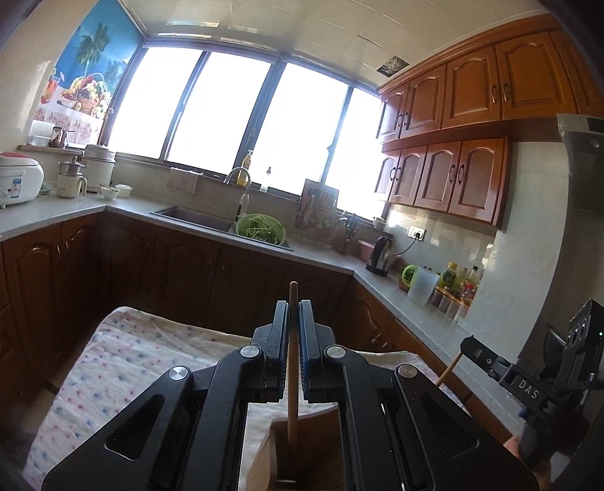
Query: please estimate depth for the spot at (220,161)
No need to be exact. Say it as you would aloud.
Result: One hundred sixty-nine centimetres
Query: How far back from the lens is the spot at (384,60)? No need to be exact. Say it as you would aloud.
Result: One hundred eighteen centimetres
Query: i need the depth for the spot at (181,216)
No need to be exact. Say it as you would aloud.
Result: One hundred thirty-five centimetres
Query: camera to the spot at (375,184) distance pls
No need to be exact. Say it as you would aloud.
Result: One hundred seventy-three centimetres
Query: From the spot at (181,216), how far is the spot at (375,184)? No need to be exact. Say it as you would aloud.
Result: One hundred forty-five centimetres
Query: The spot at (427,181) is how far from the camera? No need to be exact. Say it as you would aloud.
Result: One hundred fifteen centimetres
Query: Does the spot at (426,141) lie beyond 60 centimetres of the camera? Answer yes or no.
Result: Yes
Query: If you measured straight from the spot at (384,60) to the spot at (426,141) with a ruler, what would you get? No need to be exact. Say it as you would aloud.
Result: Seventy-three centimetres
